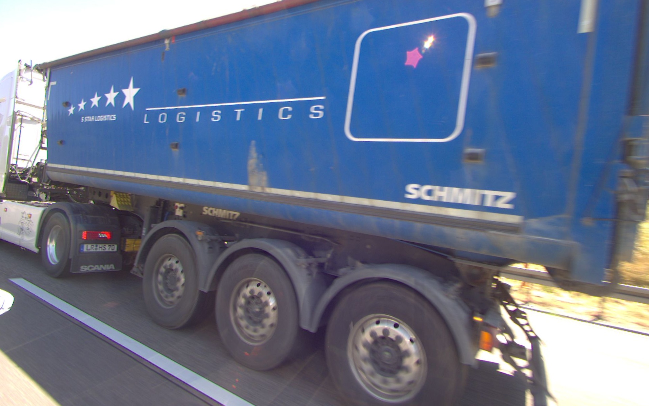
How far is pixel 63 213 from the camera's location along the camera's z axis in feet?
17.7

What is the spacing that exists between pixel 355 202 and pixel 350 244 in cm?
65

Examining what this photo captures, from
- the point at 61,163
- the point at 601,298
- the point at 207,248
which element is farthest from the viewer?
the point at 61,163

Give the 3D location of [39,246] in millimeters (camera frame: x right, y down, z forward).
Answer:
(-4680, 531, 5441)

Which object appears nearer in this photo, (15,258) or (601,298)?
(601,298)

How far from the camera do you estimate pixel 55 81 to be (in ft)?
21.9

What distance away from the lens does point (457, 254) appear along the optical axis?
2.56 m

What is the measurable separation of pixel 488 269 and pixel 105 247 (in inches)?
179

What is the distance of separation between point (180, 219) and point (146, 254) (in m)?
0.69

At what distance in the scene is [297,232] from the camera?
132 inches

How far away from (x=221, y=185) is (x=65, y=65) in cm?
423

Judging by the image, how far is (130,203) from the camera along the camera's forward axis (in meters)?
5.65

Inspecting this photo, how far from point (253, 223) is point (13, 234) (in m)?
5.37

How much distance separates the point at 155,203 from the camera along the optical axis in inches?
185

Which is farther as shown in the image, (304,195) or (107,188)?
(107,188)

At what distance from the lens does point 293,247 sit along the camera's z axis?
3.50 meters

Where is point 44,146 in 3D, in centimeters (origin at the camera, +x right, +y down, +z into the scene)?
(-547, -122, 648)

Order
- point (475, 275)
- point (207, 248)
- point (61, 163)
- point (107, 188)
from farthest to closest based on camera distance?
1. point (61, 163)
2. point (107, 188)
3. point (207, 248)
4. point (475, 275)

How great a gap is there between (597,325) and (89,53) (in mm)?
10632

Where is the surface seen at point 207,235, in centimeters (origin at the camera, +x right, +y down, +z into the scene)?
(-148, 28, 418)

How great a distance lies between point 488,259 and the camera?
94.4 inches

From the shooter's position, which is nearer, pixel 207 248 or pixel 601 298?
pixel 601 298

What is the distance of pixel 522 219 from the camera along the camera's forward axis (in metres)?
1.95
